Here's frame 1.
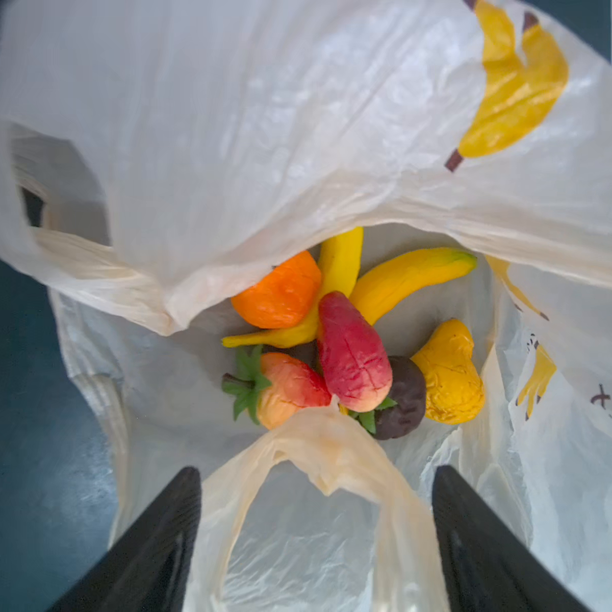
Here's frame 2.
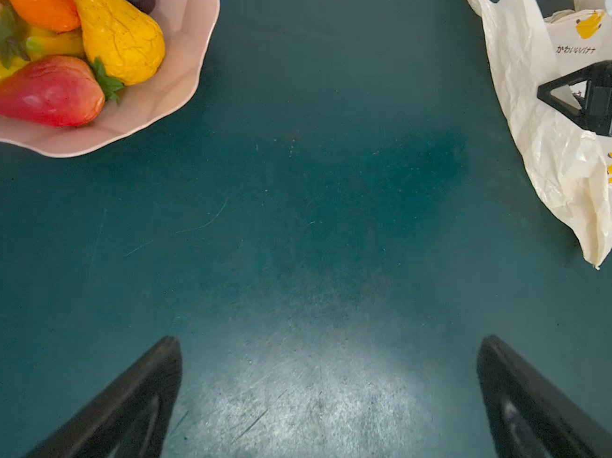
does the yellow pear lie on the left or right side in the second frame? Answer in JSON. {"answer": "left"}
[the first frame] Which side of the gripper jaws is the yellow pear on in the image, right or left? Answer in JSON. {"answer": "right"}
